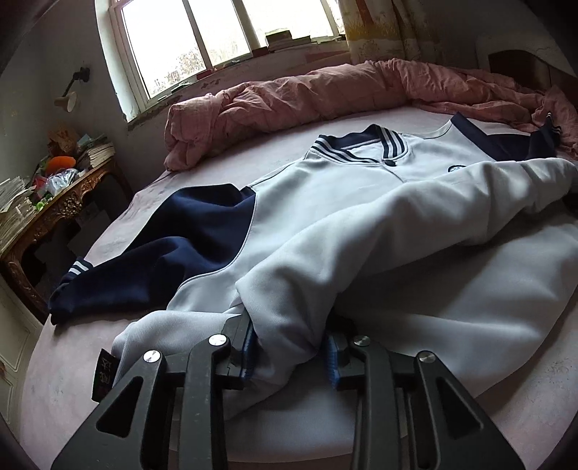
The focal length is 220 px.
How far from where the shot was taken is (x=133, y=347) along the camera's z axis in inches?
3.65

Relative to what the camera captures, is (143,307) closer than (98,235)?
Yes

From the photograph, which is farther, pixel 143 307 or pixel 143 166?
pixel 143 166

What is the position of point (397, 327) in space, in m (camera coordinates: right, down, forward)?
(0.066, 0.051, 0.115)

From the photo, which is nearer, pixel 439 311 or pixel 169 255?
pixel 439 311

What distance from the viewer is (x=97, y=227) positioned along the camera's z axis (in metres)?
0.935

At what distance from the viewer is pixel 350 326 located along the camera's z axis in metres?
0.089

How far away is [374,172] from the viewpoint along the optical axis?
289 mm

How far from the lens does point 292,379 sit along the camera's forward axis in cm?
11.0

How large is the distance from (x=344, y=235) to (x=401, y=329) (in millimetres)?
72

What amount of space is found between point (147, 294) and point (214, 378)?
0.184 meters

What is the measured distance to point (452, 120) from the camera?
11.69 inches

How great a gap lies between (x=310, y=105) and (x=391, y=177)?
20.63 inches

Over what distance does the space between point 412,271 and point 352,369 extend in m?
0.108

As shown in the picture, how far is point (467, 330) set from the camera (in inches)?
3.69

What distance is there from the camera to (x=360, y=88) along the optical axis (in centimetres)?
61.6

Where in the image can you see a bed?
(67,370)

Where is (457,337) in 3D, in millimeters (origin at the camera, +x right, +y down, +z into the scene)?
(101, 57, 94)
